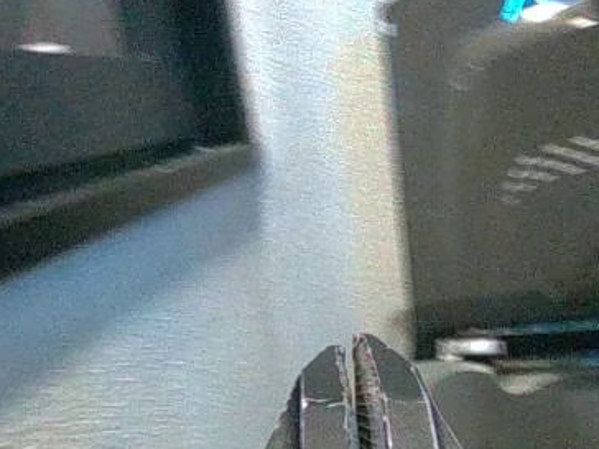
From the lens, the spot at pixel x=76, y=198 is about 38.2 centimetres away.
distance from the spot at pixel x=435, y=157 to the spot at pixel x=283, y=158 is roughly 22.0 centimetres
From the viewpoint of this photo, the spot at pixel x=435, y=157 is 53.0 centimetres away.
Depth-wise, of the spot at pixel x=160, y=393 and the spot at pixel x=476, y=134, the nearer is the spot at pixel x=160, y=393.
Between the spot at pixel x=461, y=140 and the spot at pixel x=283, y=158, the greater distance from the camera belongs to the spot at pixel x=283, y=158.
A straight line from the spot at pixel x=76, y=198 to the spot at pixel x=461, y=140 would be 29.4 centimetres long.
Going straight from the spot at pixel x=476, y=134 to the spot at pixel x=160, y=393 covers 30.3 centimetres.
